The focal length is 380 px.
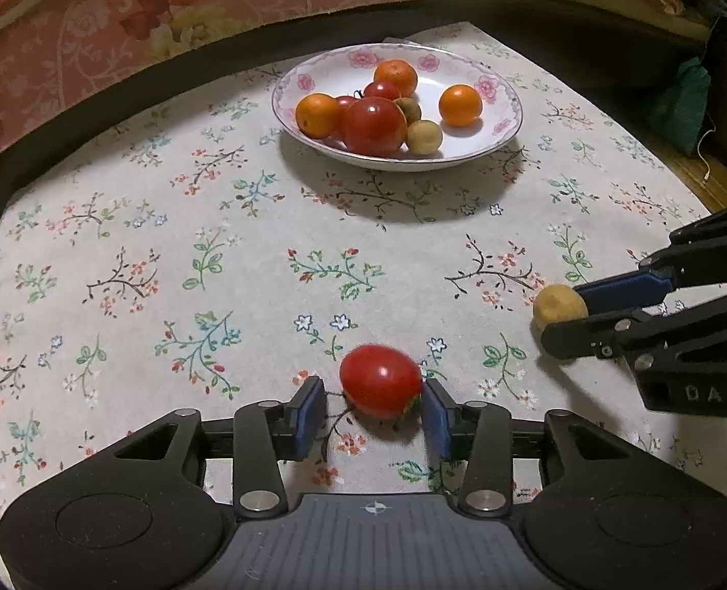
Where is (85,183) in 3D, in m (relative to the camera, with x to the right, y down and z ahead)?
(-0.235, -0.095, 0.252)

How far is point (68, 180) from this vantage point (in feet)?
0.831

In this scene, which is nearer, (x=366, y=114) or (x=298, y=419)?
(x=298, y=419)

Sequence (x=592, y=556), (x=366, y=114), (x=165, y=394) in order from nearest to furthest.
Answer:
(x=592, y=556) < (x=165, y=394) < (x=366, y=114)

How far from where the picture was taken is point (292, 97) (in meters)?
0.261

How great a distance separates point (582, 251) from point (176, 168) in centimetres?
29.0

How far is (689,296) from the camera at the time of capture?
19.5 centimetres

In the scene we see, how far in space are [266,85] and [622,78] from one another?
810 millimetres

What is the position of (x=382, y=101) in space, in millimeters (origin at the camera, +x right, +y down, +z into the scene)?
(11, -121, 219)

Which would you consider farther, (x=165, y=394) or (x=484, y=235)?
(x=484, y=235)

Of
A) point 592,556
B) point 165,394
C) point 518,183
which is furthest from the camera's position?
point 518,183

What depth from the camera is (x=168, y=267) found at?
0.206 m

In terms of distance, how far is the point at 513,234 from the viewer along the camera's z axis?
0.724ft

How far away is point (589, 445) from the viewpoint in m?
0.076

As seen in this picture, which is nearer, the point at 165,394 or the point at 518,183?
the point at 165,394

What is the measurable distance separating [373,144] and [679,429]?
0.248 metres

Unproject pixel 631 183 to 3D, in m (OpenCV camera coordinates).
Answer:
(0.221, -0.094, 0.251)

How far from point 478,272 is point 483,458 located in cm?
14.4

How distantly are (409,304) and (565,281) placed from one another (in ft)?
0.311

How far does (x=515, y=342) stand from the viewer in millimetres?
182

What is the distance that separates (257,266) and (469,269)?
117mm

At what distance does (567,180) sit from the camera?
24.7 centimetres

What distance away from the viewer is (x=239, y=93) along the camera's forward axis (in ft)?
1.005
